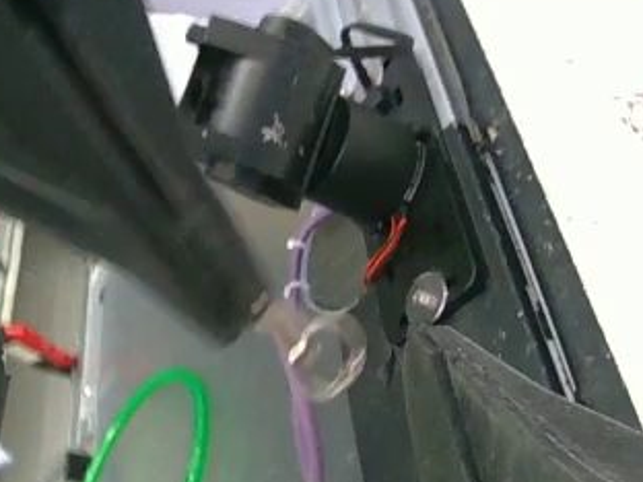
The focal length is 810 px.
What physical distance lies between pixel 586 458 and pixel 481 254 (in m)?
0.331

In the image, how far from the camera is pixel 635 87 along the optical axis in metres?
0.367

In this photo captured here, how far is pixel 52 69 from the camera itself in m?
0.139

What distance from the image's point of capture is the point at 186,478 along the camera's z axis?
582mm

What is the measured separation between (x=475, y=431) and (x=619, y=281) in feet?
0.844

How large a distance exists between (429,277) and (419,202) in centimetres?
4.7

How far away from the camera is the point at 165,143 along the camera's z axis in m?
0.154

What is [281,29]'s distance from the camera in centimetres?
40.0

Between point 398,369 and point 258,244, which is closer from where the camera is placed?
point 398,369

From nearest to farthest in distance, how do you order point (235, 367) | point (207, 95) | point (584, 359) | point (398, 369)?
1. point (584, 359)
2. point (207, 95)
3. point (398, 369)
4. point (235, 367)

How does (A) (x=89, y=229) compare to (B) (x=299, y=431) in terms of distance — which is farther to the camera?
(B) (x=299, y=431)

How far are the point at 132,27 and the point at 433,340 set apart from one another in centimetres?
7.7

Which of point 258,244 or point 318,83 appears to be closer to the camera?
point 318,83

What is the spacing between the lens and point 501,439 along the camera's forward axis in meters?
0.097

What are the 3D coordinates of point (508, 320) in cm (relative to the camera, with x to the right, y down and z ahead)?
(8.6, 3.7, 38.7)

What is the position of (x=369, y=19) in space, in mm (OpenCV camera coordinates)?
(34, -160, 588)

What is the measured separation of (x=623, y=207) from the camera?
0.352m

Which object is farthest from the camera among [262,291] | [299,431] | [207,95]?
[299,431]

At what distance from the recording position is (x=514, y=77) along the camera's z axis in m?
0.437

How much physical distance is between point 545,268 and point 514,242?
2.8 centimetres

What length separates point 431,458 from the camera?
0.129 metres

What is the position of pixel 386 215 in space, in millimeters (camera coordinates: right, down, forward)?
(36, -15, 465)

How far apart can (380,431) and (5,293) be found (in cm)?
206.1
